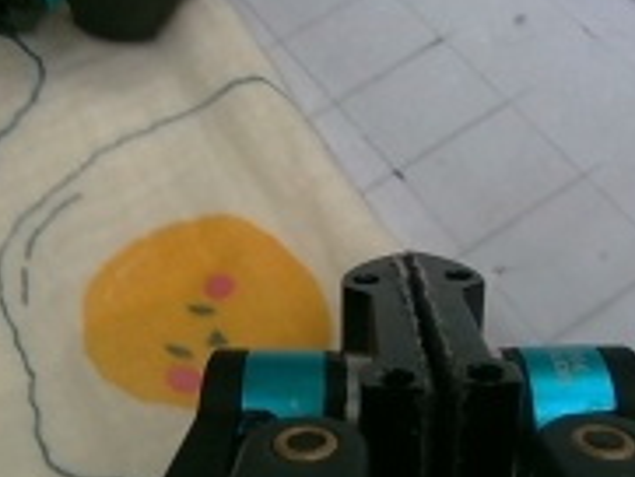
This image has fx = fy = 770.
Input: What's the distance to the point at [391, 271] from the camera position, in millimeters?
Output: 97 millimeters
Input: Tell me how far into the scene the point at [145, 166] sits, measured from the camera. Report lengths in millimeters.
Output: 140 millimeters
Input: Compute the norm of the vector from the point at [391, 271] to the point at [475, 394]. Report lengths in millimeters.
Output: 25 millimeters
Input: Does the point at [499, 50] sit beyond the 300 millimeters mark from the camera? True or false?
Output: false
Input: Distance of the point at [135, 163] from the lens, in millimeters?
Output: 141 millimeters
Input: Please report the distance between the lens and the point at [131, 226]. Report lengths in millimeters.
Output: 134 millimeters
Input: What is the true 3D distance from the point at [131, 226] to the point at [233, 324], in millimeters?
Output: 28 millimeters
